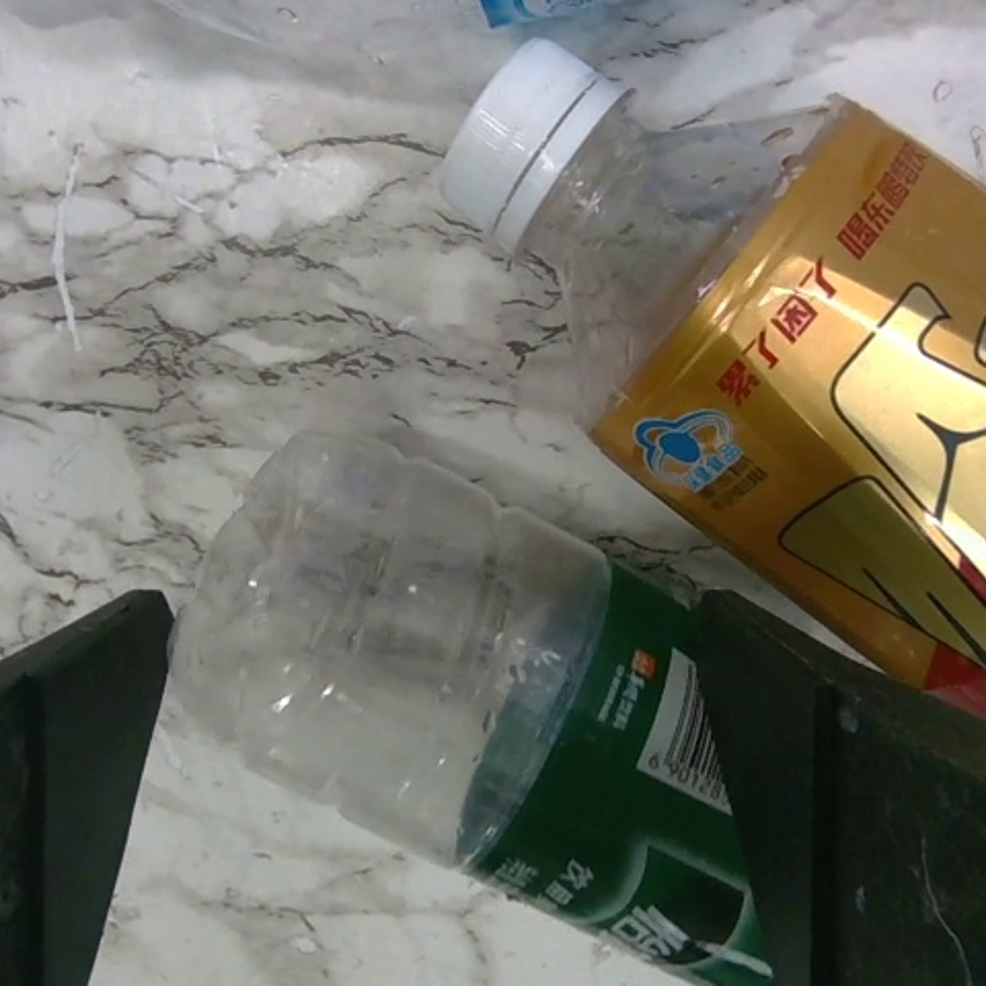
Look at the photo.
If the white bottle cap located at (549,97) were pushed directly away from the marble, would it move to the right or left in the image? right
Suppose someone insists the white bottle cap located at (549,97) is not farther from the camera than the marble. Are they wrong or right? right
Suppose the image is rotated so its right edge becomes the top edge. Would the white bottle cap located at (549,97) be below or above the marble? above
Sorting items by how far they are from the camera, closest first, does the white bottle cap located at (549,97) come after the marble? no
